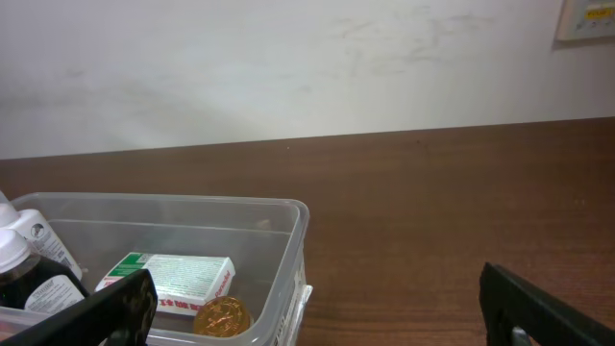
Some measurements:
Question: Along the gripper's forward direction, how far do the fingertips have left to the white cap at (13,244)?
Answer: Still 12.3 centimeters.

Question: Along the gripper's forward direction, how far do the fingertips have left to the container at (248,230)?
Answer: Still 16.7 centimeters.

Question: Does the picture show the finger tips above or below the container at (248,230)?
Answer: In the picture, the finger tips are below the container at (248,230).

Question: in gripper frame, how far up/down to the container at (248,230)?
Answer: You'd move 9.7 centimeters down.

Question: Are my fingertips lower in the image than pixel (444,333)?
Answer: No.

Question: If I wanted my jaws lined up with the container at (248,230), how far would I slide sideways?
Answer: Around 5.3 centimeters left.

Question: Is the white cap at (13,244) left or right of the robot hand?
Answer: Pretty sure it's left.

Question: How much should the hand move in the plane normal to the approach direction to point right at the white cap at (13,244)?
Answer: The gripper should go 22.8 centimeters left and 8.1 centimeters down.

